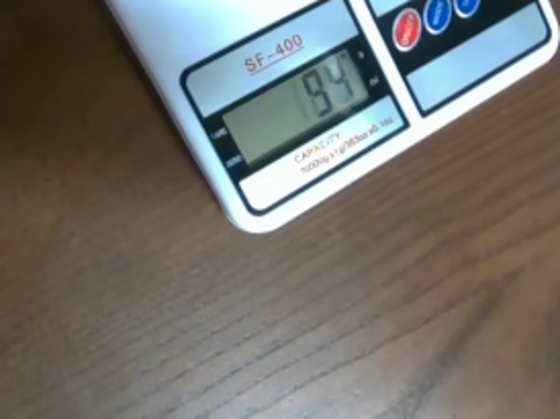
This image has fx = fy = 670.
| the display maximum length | 2.0 in |
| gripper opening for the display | 0.7 in |
